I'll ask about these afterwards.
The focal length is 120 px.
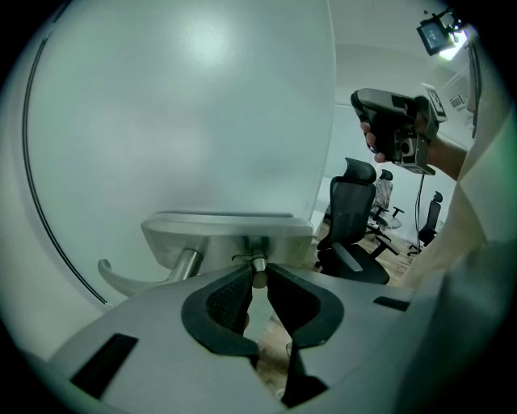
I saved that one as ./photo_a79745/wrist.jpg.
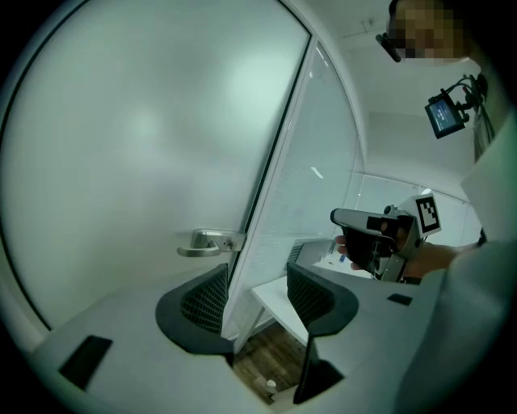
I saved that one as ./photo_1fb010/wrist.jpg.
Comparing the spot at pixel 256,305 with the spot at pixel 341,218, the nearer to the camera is the spot at pixel 341,218.
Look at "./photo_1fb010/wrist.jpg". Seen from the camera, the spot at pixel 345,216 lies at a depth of 7 in.
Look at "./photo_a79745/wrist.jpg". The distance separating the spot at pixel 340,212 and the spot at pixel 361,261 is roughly 18 in.
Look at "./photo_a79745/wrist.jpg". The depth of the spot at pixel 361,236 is 33 in.
